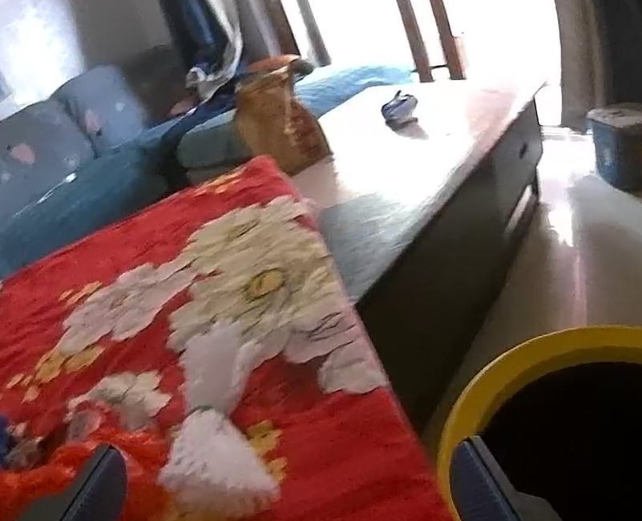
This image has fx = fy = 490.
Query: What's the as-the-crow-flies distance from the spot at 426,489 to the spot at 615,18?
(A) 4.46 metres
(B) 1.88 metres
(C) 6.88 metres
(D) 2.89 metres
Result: (B) 1.88 metres
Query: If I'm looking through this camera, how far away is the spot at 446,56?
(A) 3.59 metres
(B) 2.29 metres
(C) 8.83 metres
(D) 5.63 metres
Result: (B) 2.29 metres
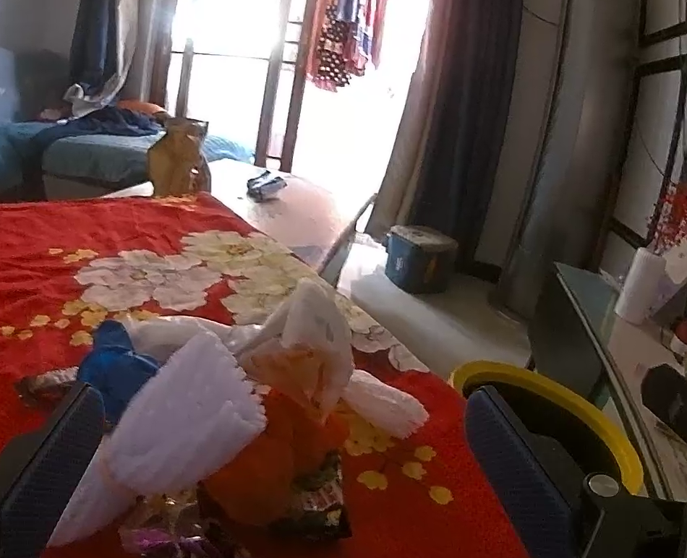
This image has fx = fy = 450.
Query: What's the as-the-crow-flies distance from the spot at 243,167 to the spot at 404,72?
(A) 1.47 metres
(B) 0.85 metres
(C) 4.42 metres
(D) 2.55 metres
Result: (A) 1.47 metres
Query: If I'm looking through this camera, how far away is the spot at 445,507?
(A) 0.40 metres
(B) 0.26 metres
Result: (B) 0.26 metres
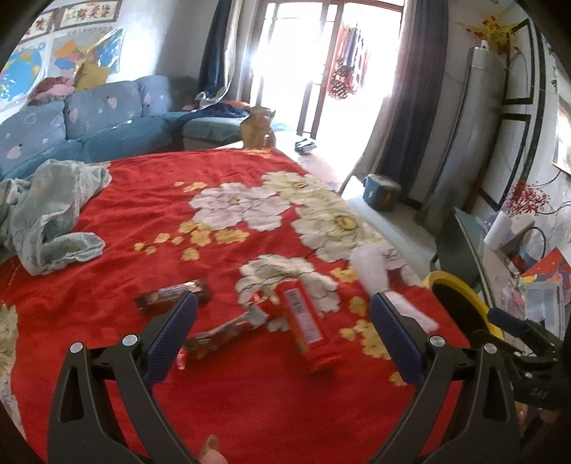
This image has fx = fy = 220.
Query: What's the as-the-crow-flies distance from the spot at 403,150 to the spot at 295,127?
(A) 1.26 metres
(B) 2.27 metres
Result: (A) 1.26 metres
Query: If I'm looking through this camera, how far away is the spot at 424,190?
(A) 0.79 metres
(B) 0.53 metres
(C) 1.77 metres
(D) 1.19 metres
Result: (C) 1.77 metres
